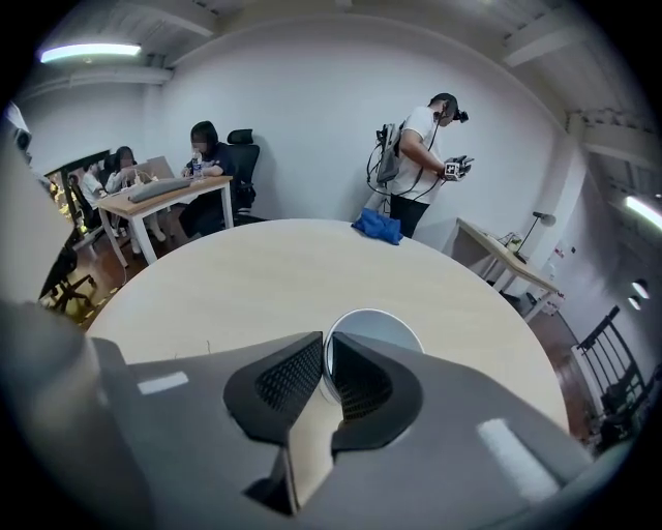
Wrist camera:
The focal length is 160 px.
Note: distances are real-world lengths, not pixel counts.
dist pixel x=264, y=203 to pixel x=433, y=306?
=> 1.90 m
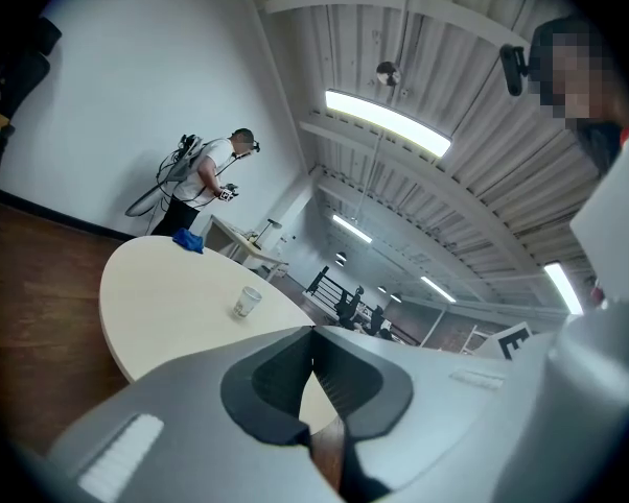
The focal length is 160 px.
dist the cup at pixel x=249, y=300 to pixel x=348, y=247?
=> 4.37 m
